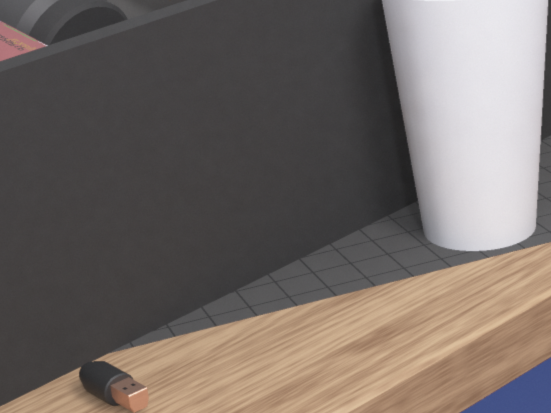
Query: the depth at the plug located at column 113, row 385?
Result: 54.9 cm
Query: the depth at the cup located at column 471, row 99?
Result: 61.4 cm
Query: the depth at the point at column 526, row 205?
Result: 64.4 cm
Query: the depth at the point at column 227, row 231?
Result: 62.5 cm
